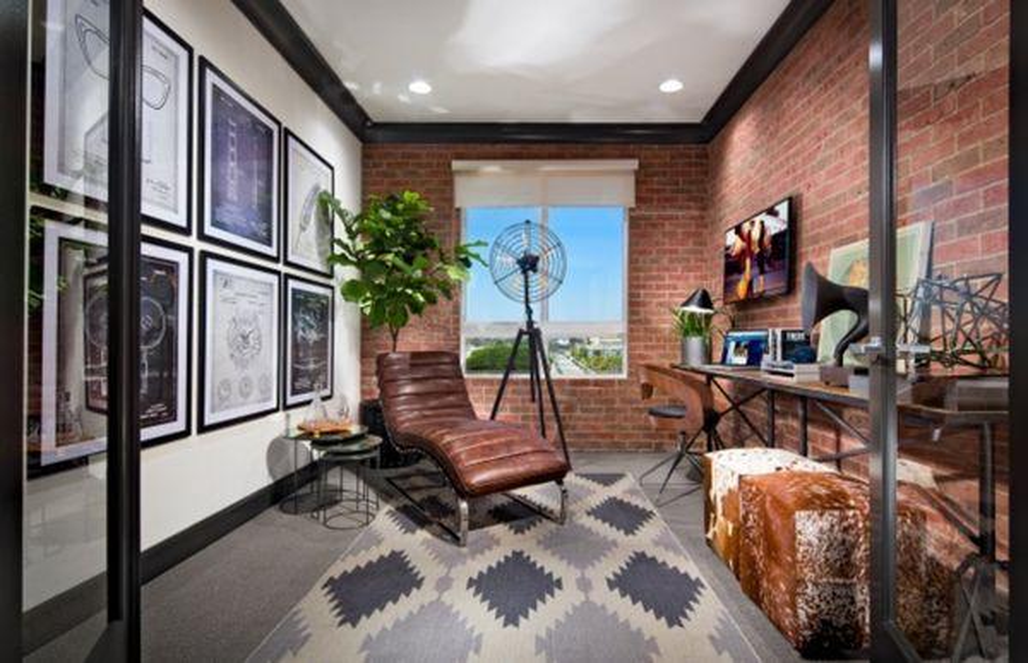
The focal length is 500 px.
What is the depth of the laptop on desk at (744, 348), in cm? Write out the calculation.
Edge pixels: (722, 347), (767, 347)
Actual size ≈ 28.6 cm
Size in pixels = 767 − 722 = 45 px
Depth = focal length × actual size ÷ size in pixels = 500 × 28.6 ÷ 45 = 317.8 cm
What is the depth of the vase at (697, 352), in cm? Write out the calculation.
Edge pixels: (695, 334), (695, 366)
Actual size ≈ 22.5 cm
Size in pixels = 366 − 334 = 32 px
Depth = focal length × actual size ÷ size in pixels = 500 × 22.5 ÷ 32 = 351.6 cm
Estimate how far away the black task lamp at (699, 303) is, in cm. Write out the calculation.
Edge pixels: (678, 308), (714, 308)
Actual size ≈ 25.0 cm
Size in pixels = 714 − 678 = 36 px
Depth = focal length × actual size ÷ size in pixels = 500 × 25.0 ÷ 36 = 347.2 cm
